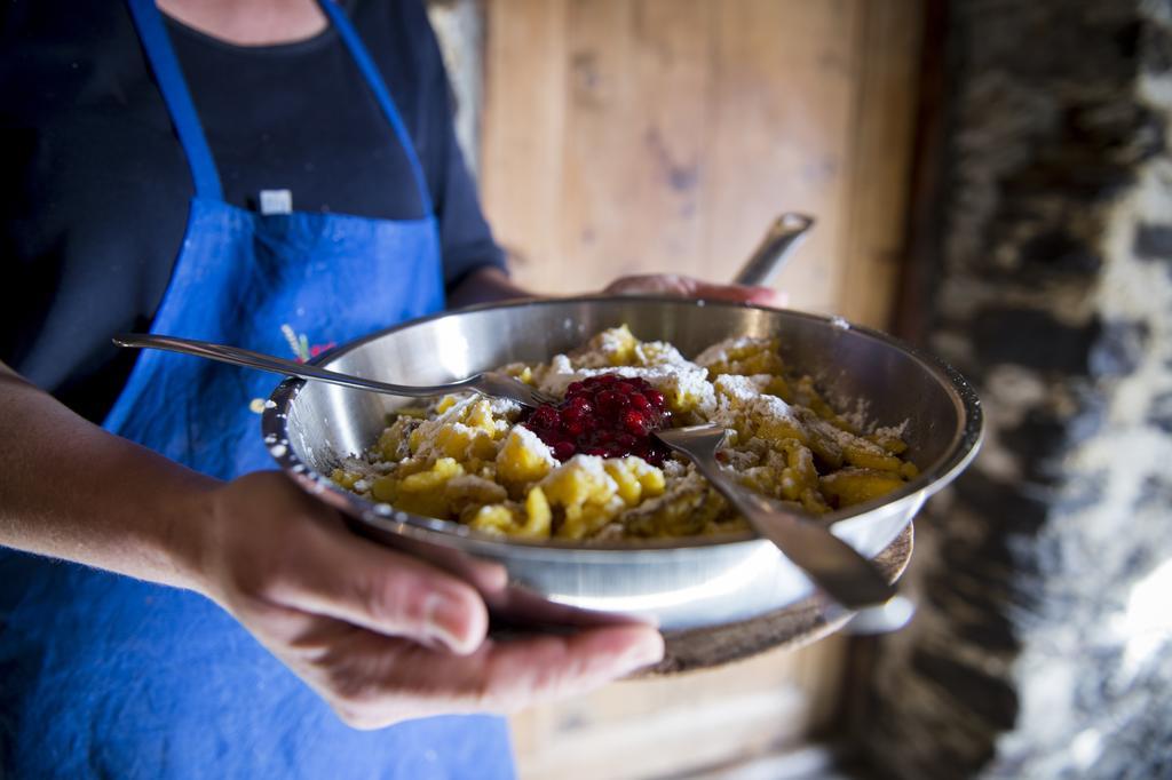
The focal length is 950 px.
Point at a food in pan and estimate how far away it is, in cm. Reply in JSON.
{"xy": [624, 452], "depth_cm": 40.1}
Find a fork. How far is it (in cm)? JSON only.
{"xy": [325, 375], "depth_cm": 40.1}
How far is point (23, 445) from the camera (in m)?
0.392
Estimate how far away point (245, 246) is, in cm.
53.5
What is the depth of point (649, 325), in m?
0.547
